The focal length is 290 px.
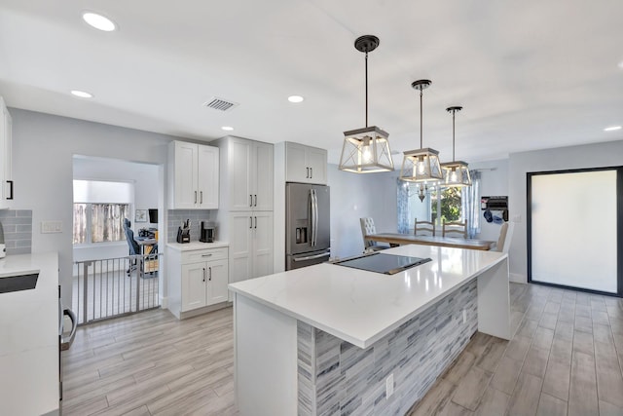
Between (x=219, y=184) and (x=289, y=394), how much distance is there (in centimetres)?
311

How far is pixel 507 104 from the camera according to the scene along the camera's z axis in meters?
2.68

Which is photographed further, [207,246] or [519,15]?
[207,246]

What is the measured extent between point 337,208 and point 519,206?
344 centimetres

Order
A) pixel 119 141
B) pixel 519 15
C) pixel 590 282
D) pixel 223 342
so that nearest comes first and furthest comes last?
pixel 519 15, pixel 223 342, pixel 119 141, pixel 590 282

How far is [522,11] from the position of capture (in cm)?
140

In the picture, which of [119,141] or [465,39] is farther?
[119,141]

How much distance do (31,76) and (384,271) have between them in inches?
114

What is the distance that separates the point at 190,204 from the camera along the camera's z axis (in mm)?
3738

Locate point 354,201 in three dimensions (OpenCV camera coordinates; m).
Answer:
(1.07, -0.17, 7.07)

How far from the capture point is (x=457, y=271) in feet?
6.78

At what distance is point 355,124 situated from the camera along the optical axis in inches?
129

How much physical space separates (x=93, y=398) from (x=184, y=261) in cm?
160

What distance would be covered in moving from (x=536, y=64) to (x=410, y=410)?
245 cm

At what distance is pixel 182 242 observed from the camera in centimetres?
375

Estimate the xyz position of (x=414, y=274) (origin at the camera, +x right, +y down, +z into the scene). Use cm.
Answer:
(72, 46, 200)

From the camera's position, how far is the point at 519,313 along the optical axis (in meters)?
3.59

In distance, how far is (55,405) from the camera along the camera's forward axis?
69 cm

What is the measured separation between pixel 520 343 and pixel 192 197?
4.02 meters

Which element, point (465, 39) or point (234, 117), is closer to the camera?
point (465, 39)

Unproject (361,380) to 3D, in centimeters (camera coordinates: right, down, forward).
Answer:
(27, 94, 155)

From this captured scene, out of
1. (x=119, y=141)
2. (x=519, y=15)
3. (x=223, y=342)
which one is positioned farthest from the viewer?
(x=119, y=141)

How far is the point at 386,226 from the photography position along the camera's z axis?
25.8 ft
